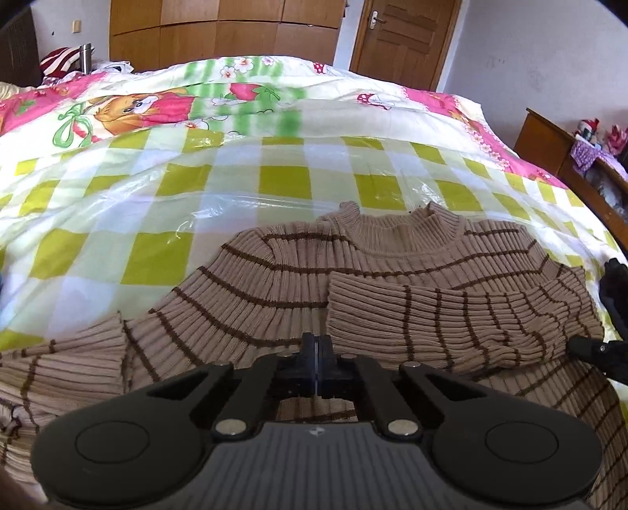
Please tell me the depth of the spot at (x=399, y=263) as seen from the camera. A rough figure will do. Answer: Roughly 10 in
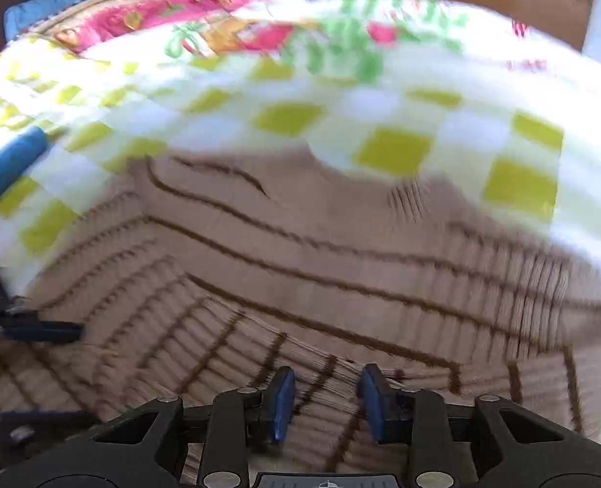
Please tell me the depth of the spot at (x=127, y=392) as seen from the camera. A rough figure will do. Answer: Roughly 7 in
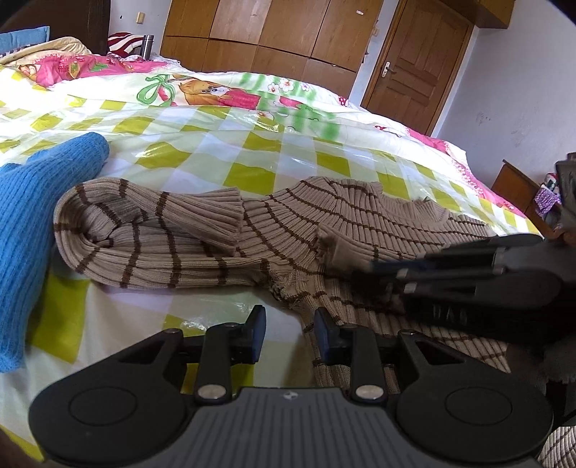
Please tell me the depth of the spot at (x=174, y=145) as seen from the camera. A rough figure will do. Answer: Roughly 12 in
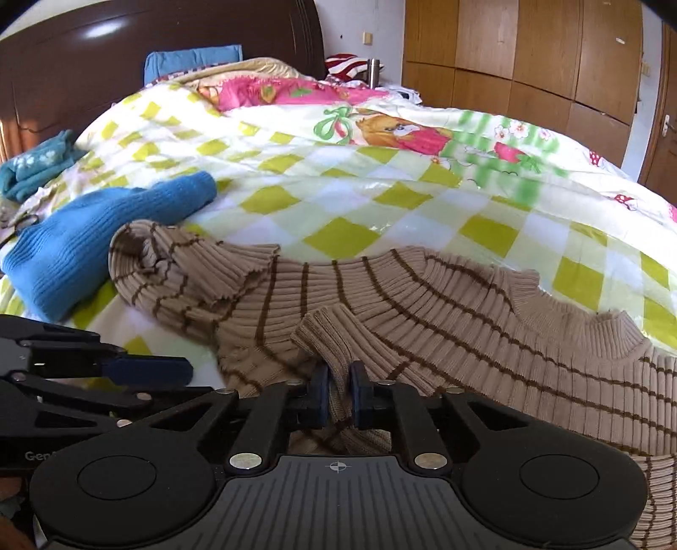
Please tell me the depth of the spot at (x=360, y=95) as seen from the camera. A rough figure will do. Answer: Roughly 40 in
